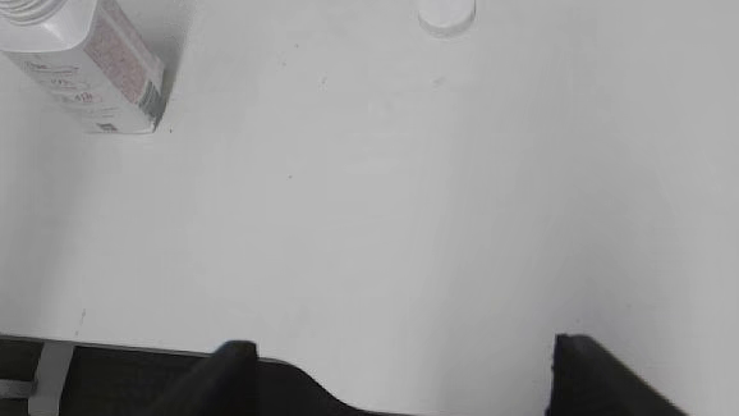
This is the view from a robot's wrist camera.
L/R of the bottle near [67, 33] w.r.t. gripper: Left.
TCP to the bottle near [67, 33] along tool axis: 27.8 centimeters.
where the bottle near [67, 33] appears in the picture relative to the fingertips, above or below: Above.
